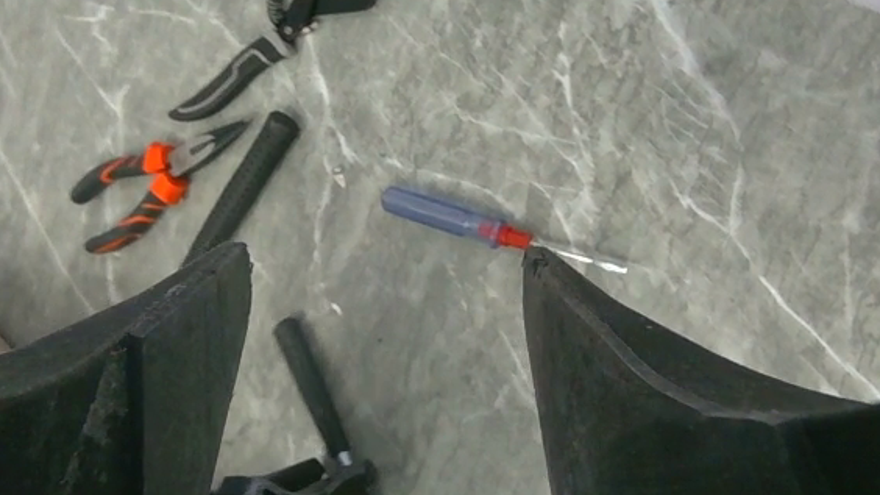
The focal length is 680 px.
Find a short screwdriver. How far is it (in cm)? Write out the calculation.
Pixel: (426, 208)
Endpoints: (383, 195), (620, 272)
Size in the image = √((620 - 383)² + (272 - 195)²) = 249 px
True size ≈ 12.7 cm
Depth = focal length × true size / size in the image = 680 × 12.7 / 249 = 34.7 cm
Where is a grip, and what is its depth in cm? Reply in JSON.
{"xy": [292, 339], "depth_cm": 39.2}
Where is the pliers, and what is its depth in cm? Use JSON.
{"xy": [301, 0], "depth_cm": 39.9}
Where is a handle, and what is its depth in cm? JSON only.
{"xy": [270, 50], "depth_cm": 40.7}
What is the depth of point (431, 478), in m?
0.359
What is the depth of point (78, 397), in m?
0.073
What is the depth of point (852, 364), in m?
0.274
